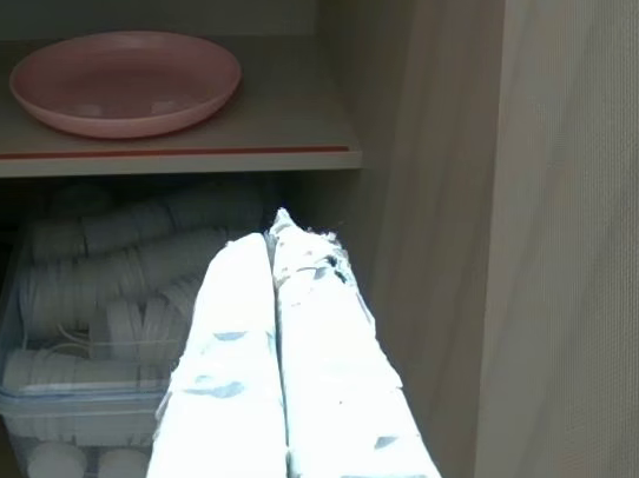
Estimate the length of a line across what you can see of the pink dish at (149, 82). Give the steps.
True span ≈ 19.8 cm
Edges: (13, 95), (242, 74)
Span in the image = sqrt((242 - 13)^2 + (95 - 74)^2) = 230 px
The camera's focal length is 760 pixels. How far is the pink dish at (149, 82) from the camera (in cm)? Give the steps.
Distance from the camera = focal length * true span / span in the image = 760 * 19.8 / 230 = 65.4 cm
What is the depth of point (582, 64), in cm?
28.7
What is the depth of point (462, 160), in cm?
39.3
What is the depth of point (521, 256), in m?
0.35
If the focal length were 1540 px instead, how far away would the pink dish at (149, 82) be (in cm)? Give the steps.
Distance from the camera = focal length * true span / span in the image = 1540 * 19.8 / 230 = 132.6 cm
